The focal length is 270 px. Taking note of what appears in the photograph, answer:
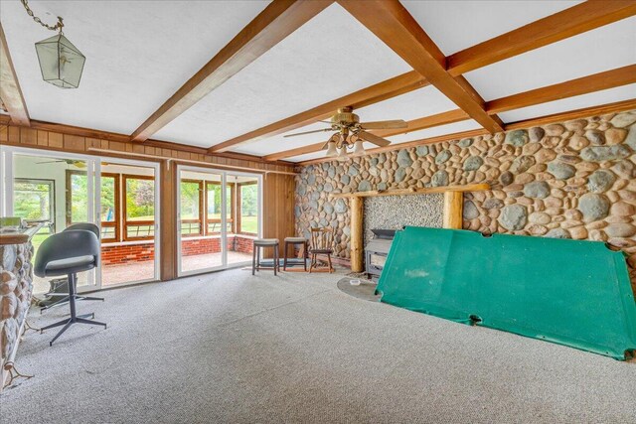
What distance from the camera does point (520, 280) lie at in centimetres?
307

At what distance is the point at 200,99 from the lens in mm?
2541

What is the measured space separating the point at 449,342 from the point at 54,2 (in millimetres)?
3719

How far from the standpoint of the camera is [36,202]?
3547mm

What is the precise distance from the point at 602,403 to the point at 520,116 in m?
2.85

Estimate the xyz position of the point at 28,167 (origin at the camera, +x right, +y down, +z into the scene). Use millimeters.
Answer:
(-3791, -585, 3502)

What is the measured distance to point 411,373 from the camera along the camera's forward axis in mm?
2049

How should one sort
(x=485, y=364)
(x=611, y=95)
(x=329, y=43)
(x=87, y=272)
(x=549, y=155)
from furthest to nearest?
(x=87, y=272) > (x=549, y=155) > (x=611, y=95) > (x=485, y=364) > (x=329, y=43)

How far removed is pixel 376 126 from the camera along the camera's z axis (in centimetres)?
247

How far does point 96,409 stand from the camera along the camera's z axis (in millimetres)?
1669

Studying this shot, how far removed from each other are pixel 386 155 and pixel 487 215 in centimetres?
194

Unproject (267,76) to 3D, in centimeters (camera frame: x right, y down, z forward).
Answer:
(-42, -112, 223)

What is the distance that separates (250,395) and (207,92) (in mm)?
2364

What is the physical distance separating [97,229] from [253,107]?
9.02ft

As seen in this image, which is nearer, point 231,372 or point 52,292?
point 231,372

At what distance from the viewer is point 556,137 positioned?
319 centimetres

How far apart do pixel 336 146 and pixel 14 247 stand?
9.45 ft

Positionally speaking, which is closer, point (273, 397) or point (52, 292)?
point (273, 397)

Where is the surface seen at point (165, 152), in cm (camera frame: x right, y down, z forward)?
(-258, -101, 452)

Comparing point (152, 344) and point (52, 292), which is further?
point (52, 292)

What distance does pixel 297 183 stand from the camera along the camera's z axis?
21.5 ft

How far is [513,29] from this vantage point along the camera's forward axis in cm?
161

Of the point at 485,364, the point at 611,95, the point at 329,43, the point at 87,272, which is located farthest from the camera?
the point at 87,272
